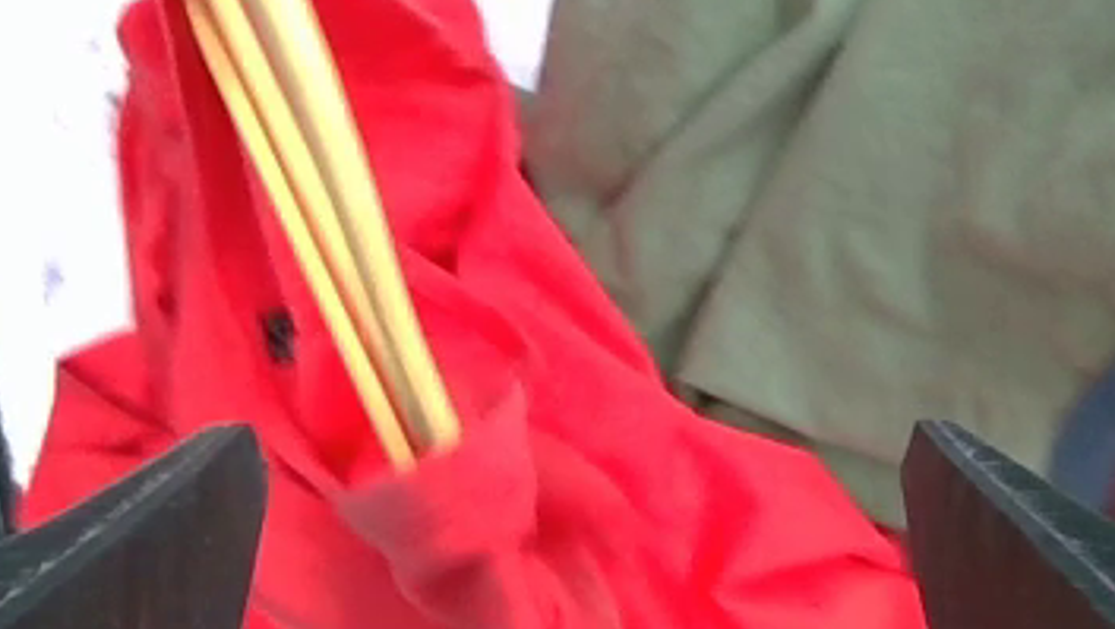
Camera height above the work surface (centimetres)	49
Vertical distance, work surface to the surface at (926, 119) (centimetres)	19
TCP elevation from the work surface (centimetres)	34
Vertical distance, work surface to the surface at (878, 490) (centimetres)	12
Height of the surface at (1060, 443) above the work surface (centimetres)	20
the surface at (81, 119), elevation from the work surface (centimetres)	0
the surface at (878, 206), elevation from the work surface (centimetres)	17
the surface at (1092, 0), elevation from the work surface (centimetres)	25
